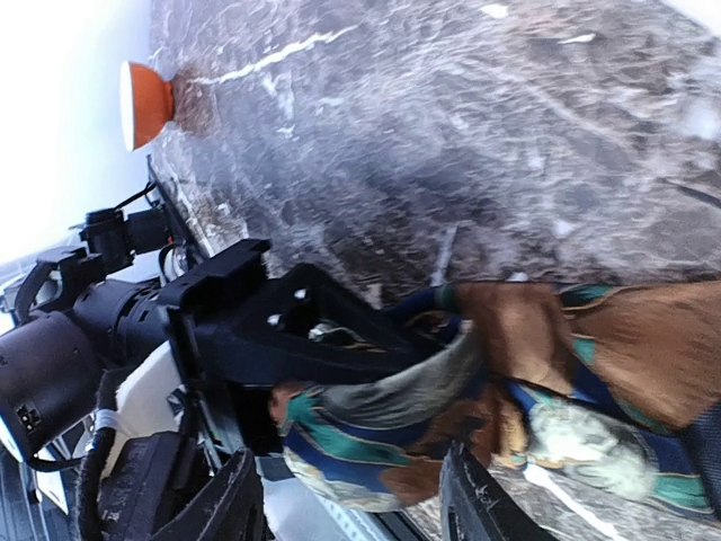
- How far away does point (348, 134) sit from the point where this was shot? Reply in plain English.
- In this image, the depth of point (348, 134) is roughly 0.169 meters.
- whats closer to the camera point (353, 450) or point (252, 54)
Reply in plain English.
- Between point (353, 450) and point (252, 54), the one more in the foreground is point (353, 450).
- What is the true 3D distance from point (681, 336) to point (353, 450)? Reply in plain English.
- The direct distance between point (681, 336) and point (353, 450) works out to 0.101 meters.
